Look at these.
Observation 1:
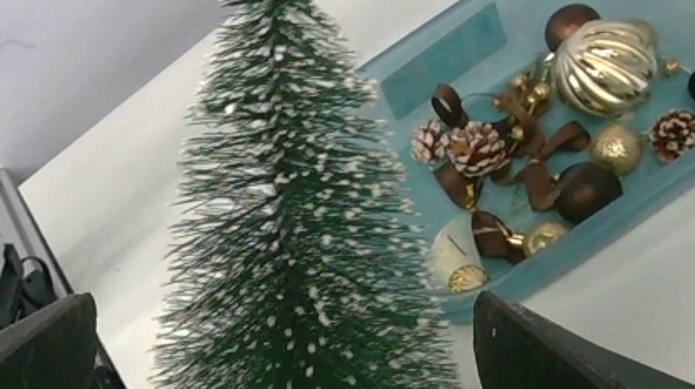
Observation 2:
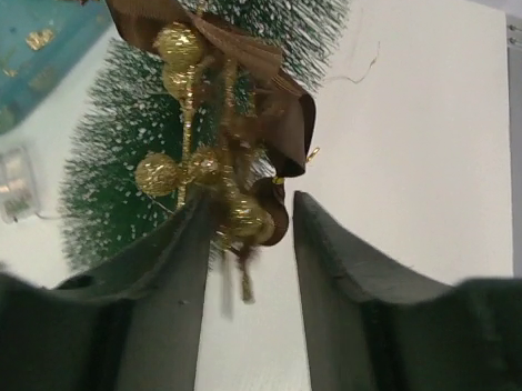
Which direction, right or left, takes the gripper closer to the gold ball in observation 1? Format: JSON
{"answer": "right"}

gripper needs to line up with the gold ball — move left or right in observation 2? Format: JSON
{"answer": "left"}

